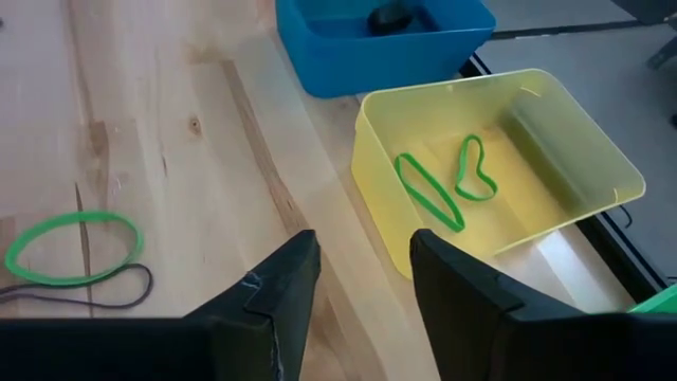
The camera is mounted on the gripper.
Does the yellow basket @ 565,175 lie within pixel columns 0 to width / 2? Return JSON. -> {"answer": "no"}
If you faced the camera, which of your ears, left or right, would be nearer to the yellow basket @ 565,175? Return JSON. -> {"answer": "left"}
